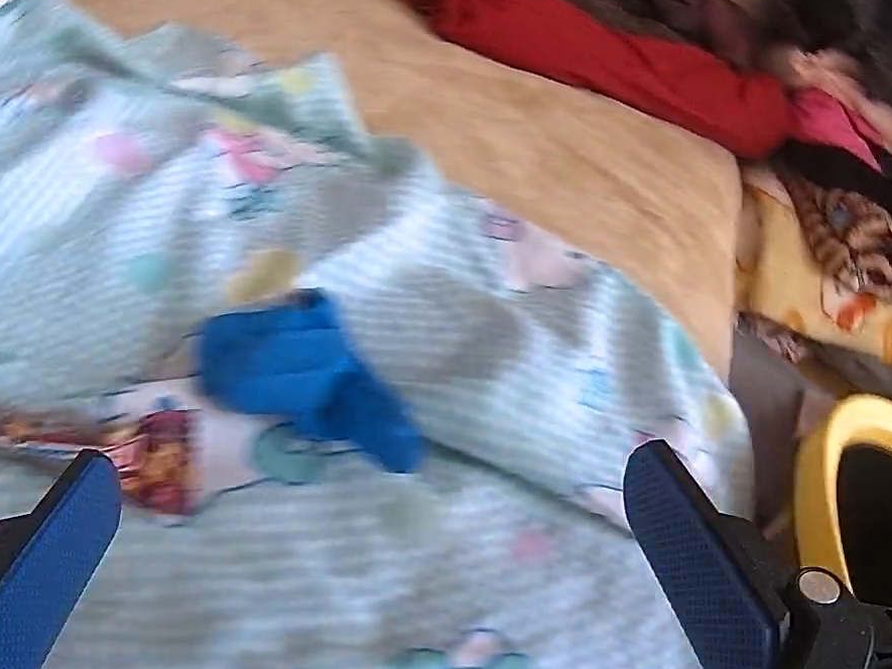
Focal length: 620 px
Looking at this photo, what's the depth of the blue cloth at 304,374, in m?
0.196 meters
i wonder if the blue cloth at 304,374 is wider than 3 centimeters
Yes
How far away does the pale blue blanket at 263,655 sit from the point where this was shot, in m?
0.146 meters
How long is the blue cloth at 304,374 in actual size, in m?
0.072 meters
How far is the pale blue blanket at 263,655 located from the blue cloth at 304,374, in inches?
3.5 inches
